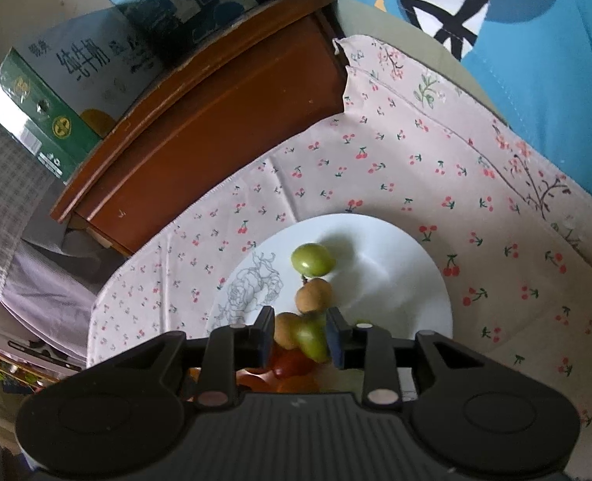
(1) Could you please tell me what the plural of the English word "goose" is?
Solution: The plural of "goose" is "geese".
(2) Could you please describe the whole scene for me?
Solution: A black gripper reaches over a white plate holding small round green, brown and red items that look like fruit. The plate sits on a pale cloth with a red cherry-like print. Behind it are a reddish-brown wooden piece of furniture, some boxes at the upper left and a bright blue fabric-like surface at the upper right.
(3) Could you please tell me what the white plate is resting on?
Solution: A pale cherry-print cloth
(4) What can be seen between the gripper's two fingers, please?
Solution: Small round fruits
(5) How far into the scene is pixel column 246, row 234, counting from the camera (cm)?
Solution: 31.6 cm
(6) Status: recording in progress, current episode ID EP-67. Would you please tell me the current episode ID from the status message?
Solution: EP-67
